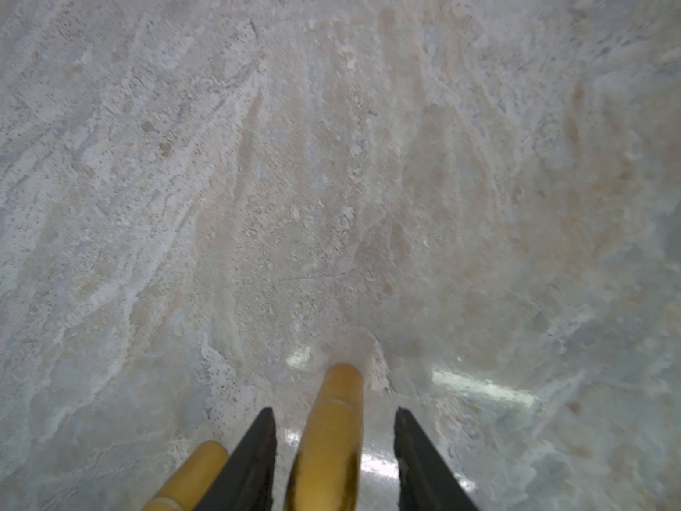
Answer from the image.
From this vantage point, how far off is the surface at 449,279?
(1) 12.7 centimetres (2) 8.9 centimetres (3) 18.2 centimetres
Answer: 1
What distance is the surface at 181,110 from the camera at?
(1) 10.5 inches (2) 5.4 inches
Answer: 2
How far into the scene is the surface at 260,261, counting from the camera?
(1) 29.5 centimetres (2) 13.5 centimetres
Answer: 2
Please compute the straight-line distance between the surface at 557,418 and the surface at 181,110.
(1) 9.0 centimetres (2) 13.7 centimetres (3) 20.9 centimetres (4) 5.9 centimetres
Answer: 3
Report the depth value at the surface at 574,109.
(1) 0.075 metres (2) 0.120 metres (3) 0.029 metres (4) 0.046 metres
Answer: 2
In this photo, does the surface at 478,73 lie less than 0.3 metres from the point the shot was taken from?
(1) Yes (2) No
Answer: 1
